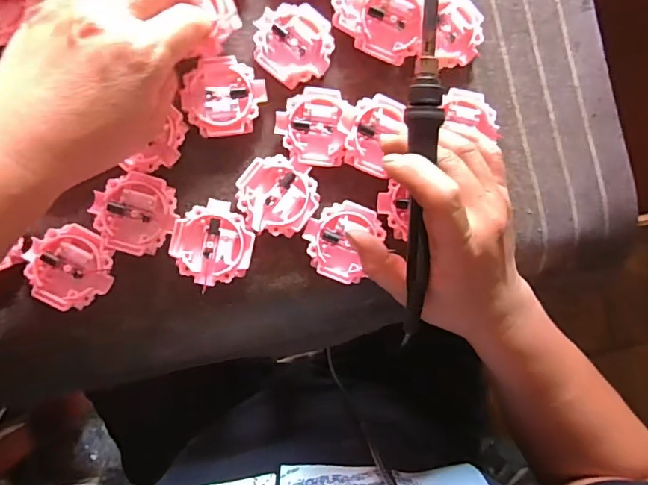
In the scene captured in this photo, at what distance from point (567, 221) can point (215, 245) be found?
25.2cm

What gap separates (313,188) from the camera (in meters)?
0.323

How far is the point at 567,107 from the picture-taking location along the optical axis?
0.345m

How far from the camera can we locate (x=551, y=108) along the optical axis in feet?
1.132

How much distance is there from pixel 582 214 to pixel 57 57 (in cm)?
34.6

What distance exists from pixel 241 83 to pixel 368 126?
0.295ft

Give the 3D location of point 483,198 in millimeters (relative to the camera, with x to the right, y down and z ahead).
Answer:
(93, -25, 271)

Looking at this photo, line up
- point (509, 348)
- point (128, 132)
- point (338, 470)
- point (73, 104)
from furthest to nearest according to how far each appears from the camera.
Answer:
point (338, 470), point (509, 348), point (128, 132), point (73, 104)

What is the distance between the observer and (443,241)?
0.255 m

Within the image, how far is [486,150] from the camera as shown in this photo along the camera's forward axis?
0.964 feet

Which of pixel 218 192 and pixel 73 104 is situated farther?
pixel 218 192

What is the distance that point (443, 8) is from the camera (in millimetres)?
332

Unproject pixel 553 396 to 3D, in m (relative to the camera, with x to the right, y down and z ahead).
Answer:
(0.164, 0.110, 0.331)

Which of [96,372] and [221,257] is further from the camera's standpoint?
[96,372]

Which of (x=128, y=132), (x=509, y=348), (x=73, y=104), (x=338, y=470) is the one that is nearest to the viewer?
(x=73, y=104)

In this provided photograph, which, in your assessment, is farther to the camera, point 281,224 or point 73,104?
point 281,224

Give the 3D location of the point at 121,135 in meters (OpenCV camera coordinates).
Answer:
(-0.109, -0.058, 0.262)

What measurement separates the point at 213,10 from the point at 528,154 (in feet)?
0.789

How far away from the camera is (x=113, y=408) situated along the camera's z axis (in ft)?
1.664

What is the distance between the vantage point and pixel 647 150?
807mm

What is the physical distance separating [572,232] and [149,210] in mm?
299

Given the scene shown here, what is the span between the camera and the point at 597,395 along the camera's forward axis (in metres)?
0.344

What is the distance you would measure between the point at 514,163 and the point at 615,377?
0.998 m
